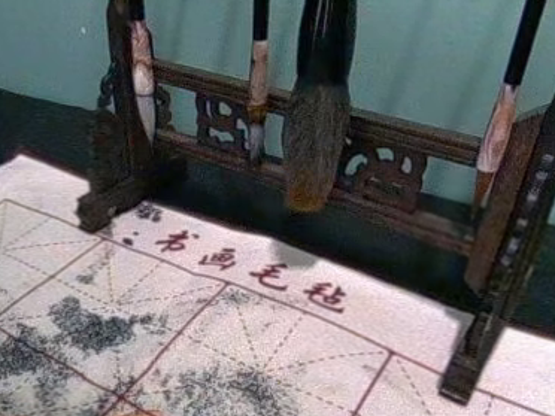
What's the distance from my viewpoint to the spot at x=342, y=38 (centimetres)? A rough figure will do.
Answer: 27
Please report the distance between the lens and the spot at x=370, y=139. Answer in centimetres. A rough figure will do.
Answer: 30
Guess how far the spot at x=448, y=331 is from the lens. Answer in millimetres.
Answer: 318
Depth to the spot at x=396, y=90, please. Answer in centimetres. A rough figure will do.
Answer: 42
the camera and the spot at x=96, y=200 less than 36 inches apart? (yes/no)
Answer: yes
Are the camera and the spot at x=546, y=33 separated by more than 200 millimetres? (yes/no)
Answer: yes
